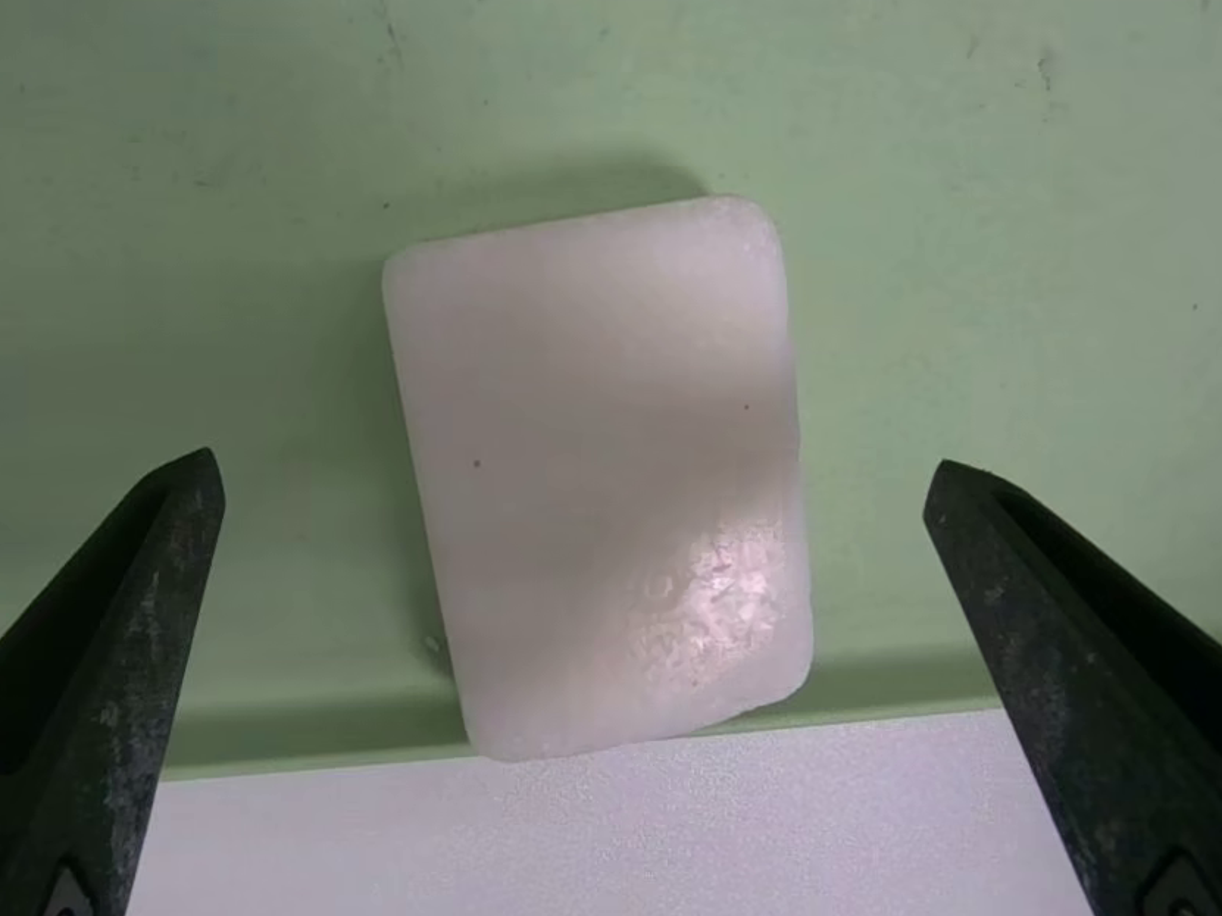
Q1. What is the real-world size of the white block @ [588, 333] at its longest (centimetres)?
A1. Roughly 8.3 cm.

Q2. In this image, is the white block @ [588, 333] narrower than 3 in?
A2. Yes.

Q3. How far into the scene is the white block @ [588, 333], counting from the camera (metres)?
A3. Roughly 0.138 m.

